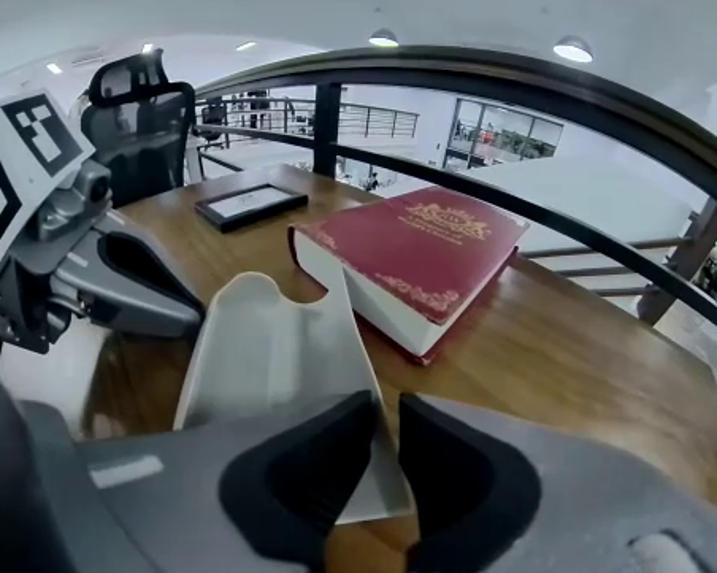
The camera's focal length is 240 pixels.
Relative to the camera, the spot at (565, 216) sits at a depth of 299 millimetres.
The spot at (253, 257) and the spot at (183, 221) differ in depth, and the closer of them is the spot at (253, 257).
The distance from the camera to the spot at (506, 330) is 196 millimetres.
Relative to the camera, the spot at (295, 251) sits at a depth of 241 millimetres.
From the lens, the spot at (492, 92) is about 274 millimetres away.
